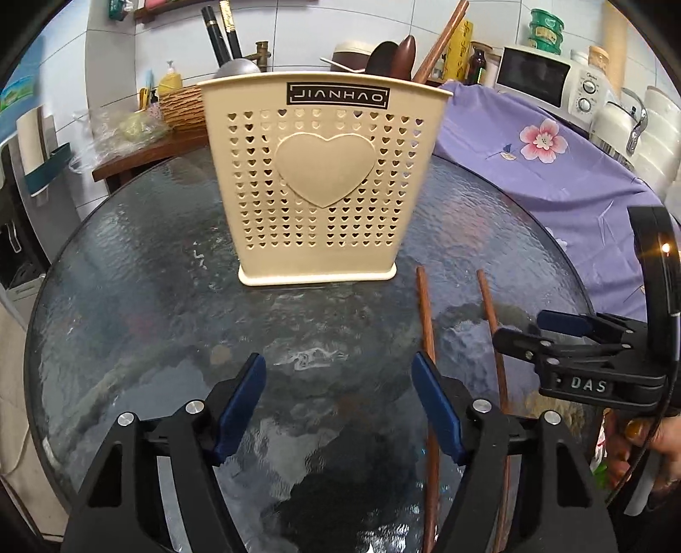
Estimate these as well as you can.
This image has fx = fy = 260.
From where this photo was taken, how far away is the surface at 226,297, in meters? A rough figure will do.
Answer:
0.19 m or so.
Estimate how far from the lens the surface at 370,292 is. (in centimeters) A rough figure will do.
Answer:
About 21 cm from the camera.
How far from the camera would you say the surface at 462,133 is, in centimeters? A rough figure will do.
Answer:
It's roughly 62 cm from the lens.
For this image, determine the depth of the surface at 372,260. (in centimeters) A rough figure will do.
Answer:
I'd say 20 cm.
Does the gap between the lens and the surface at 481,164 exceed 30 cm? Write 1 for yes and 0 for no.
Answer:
1
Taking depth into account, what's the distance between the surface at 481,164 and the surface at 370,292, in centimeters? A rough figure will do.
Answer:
That's roughly 62 cm.
